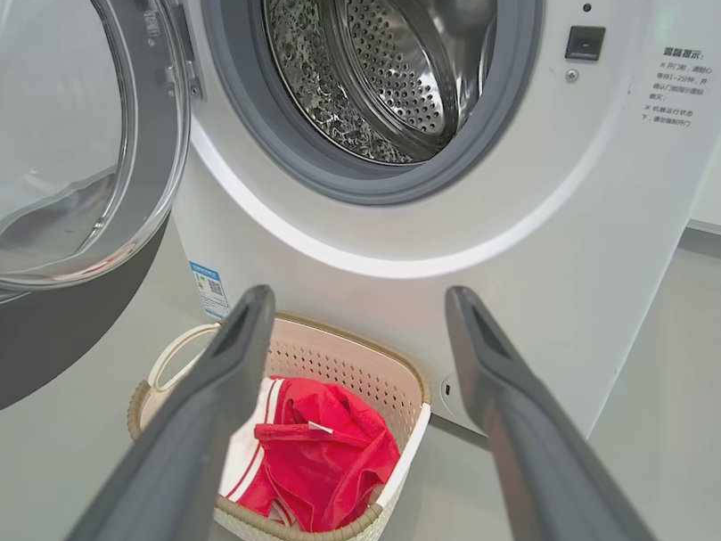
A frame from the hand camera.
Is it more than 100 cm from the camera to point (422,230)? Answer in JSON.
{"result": false}
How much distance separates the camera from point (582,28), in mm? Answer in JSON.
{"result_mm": 279}
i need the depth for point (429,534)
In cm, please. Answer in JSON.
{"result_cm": 46.8}
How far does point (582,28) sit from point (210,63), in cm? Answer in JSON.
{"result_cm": 34.7}
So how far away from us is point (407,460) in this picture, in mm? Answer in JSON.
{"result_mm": 380}
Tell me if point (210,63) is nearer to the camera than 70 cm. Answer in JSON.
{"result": true}
